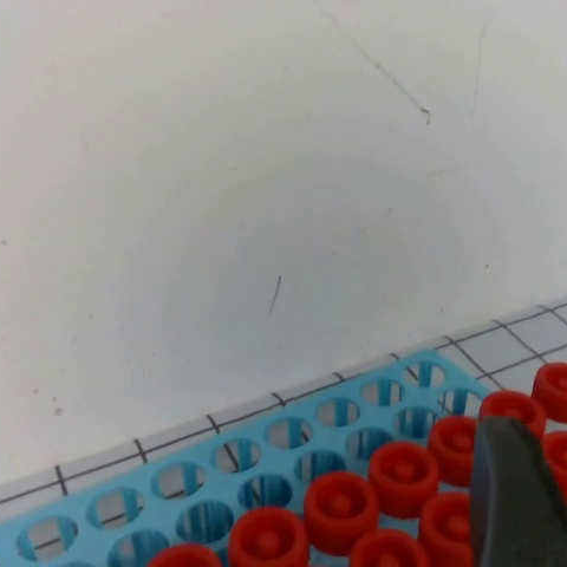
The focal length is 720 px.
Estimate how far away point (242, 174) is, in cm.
41.8
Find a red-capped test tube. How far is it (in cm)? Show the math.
Location: (404, 473)
Edge pixels: (403, 442), (403, 517)
Span in pixels = 517 − 442 = 75 px
Real span ≈ 3.3 cm
Distance from the camera = focal length × real span / span in pixels = 720 × 3.3 / 75 = 31.7 cm
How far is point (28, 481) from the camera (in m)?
0.438
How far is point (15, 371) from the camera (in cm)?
40.7
